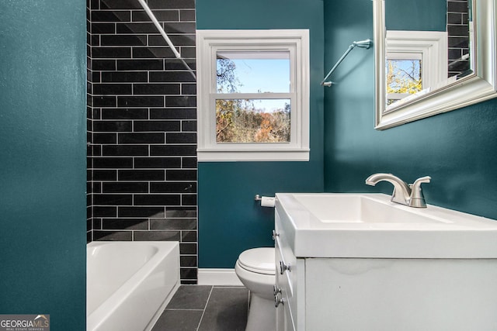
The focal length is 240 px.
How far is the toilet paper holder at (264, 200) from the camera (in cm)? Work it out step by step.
Endpoints: (254, 199), (274, 202)
Real size ≈ 17.2 cm
Size in the image = √((274 − 254)² + (202 − 199)²) = 20 px
Depth = focal length × real size ÷ size in the image = 240 × 17.2 ÷ 20 = 206.4 cm
